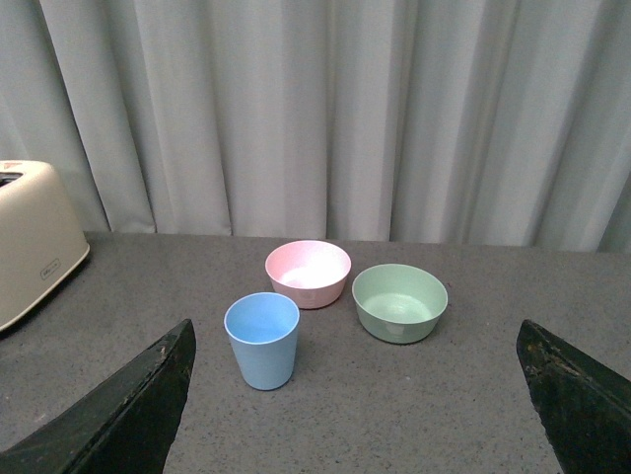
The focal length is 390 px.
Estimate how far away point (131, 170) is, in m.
0.659
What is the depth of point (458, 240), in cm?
73.5
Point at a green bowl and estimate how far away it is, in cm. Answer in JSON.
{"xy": [399, 298], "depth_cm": 54.9}
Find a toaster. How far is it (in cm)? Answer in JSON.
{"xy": [44, 246], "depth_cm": 54.3}
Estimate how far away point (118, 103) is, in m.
0.605
